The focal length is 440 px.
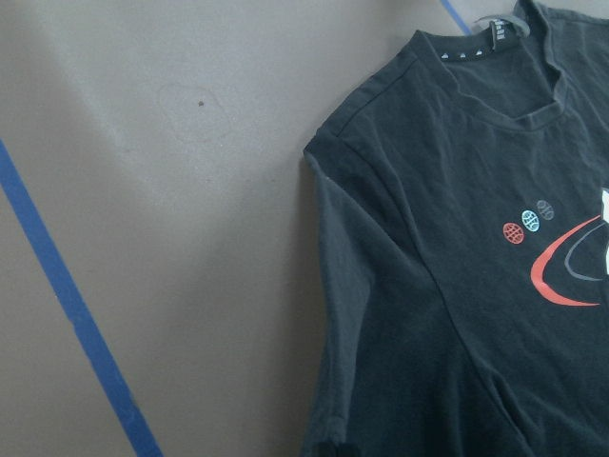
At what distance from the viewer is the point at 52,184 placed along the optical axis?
0.245 metres

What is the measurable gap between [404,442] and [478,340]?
8.2cm

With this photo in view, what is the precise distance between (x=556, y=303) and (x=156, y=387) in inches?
11.16

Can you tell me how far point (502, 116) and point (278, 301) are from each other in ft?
0.865

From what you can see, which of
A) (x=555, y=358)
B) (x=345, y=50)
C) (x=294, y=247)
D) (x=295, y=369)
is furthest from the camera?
(x=345, y=50)

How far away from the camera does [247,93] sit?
0.312 metres

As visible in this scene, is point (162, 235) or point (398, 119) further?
point (398, 119)

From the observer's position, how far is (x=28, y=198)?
238 mm

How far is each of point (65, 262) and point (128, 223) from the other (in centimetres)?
3.8

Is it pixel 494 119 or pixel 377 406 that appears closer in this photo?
pixel 377 406

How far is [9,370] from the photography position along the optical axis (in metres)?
0.207

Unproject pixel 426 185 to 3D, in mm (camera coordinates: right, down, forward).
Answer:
(89, -34, 325)

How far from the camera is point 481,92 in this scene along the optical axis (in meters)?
0.391

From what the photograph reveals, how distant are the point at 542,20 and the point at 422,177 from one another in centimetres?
26.4

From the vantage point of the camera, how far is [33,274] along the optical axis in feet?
0.739

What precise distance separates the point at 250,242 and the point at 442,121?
19.3cm

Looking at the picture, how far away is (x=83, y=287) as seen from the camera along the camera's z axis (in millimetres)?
230

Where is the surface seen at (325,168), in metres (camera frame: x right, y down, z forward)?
(0.014, -0.042, 0.302)

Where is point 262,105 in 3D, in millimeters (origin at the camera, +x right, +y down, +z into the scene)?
(-30, -89, 312)

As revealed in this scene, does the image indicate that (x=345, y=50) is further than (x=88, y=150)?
Yes

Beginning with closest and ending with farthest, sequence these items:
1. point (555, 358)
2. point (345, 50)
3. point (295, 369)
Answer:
point (295, 369) < point (555, 358) < point (345, 50)

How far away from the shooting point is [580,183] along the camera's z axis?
386 mm

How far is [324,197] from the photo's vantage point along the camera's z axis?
275 mm
